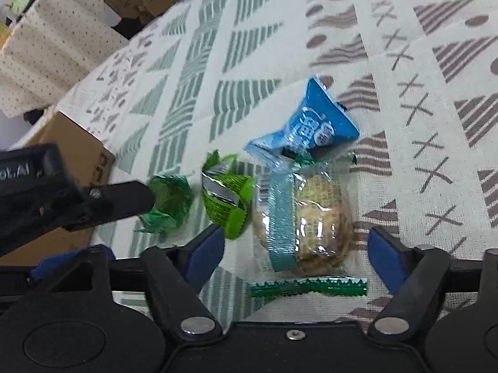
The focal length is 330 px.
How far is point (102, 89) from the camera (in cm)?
55.6
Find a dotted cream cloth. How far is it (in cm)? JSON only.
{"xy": [63, 38], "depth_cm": 74.7}
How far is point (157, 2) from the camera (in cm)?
181.4
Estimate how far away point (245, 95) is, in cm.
27.5
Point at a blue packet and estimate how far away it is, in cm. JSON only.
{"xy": [319, 122], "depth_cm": 18.8}
